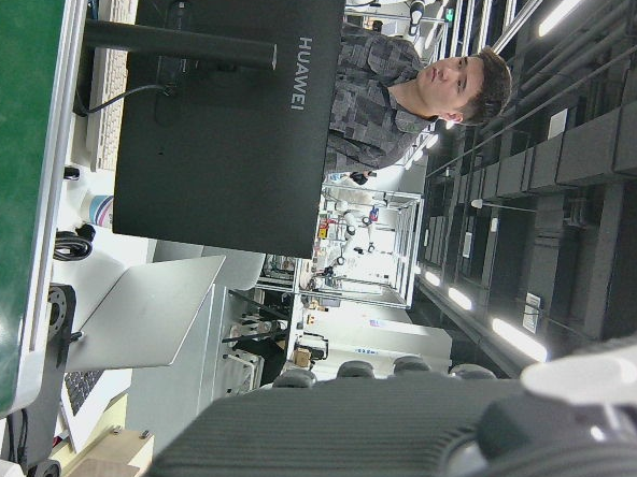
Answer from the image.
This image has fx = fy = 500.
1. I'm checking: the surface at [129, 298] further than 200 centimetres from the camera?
no
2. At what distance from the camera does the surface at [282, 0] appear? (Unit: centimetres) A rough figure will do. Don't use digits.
seventy-four centimetres
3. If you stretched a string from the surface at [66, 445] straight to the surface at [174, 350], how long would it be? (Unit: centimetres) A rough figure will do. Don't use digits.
thirty centimetres
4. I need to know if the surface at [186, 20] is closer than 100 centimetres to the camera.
yes
